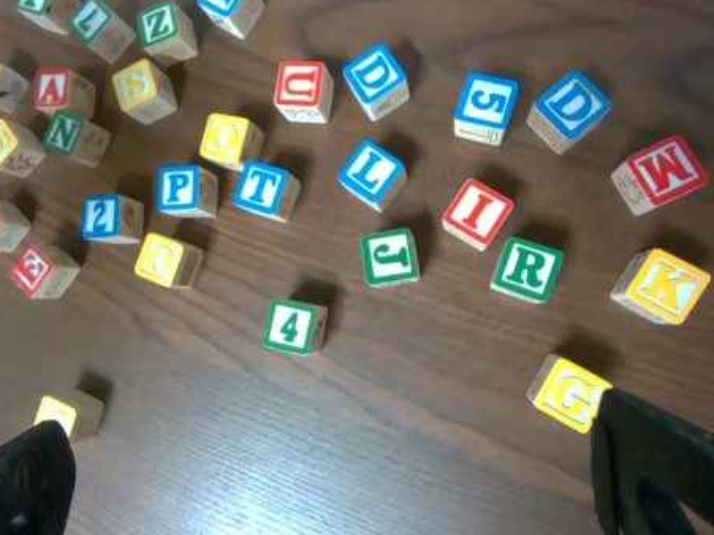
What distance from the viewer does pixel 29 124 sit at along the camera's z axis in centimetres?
39.9

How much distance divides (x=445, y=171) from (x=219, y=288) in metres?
0.173

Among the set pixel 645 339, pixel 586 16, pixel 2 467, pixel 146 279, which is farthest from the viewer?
pixel 146 279

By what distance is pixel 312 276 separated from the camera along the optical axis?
34.4 centimetres

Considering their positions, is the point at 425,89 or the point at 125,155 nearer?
the point at 425,89

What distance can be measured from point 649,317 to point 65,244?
400 mm

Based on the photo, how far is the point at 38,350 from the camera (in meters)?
0.379

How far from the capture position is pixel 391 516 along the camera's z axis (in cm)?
32.2

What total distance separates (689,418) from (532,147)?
0.177m

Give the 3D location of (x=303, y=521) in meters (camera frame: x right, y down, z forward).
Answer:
(-0.035, 0.164, 0.331)

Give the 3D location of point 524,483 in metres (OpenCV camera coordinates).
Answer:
(0.097, 0.127, 0.310)

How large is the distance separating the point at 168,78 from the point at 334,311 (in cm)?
21.8

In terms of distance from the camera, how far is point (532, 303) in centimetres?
31.8

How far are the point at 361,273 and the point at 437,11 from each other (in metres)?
0.182

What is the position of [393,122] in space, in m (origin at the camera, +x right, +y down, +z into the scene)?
(0.023, -0.096, 0.343)

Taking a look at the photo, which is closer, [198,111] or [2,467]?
[2,467]

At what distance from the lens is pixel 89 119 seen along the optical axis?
387 mm

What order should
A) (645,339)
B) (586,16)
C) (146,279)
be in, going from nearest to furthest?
(645,339) < (586,16) < (146,279)

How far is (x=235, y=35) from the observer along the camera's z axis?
371 mm

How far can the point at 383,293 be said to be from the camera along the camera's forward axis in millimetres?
335

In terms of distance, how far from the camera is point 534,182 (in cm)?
32.4

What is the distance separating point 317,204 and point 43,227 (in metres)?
0.226
